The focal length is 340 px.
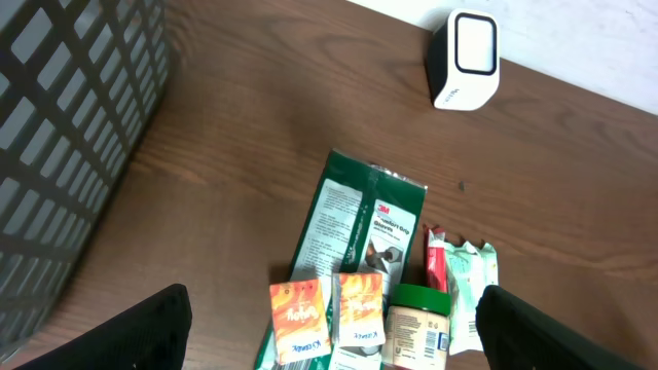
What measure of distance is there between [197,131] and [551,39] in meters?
0.569

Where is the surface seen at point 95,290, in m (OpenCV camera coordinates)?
(-0.235, 0.104, 0.327)

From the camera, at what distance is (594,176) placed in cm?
56.5

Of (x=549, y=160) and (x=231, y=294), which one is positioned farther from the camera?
(x=549, y=160)

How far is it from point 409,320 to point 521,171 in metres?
0.327

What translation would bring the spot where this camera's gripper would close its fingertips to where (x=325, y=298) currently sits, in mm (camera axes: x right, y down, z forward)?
(-6, 88, 265)

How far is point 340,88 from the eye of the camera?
1.569 ft

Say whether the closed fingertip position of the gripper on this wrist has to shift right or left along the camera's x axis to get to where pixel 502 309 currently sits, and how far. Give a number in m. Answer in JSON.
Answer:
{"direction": "right", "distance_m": 0.043}

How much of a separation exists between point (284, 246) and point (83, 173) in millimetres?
206

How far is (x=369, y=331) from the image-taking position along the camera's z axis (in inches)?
13.67

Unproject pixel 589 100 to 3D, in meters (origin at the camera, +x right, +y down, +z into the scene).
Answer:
(0.485, -0.161, 0.622)

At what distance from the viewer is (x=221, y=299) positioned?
35.5 centimetres

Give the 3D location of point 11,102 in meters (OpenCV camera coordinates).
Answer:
(-0.156, -0.041, 0.161)

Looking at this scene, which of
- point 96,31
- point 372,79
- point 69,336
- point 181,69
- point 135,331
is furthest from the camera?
point 372,79

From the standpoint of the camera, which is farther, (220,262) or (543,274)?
(543,274)

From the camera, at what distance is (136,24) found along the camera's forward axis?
257 millimetres

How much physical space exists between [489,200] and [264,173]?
12.84 inches

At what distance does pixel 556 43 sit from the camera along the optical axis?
0.550m

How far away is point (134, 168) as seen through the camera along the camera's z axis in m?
0.371

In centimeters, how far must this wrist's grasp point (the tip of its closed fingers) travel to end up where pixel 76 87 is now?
22.0

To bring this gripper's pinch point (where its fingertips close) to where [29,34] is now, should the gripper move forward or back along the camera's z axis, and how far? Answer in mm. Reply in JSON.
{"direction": "forward", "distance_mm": 62}

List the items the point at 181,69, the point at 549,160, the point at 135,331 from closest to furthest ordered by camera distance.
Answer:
the point at 135,331 → the point at 181,69 → the point at 549,160

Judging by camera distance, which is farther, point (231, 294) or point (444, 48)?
point (444, 48)

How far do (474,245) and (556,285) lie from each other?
0.142 meters

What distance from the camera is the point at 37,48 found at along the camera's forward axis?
165 millimetres

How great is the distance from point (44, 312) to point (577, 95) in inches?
32.77

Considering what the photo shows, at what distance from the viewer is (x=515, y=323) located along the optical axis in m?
0.076
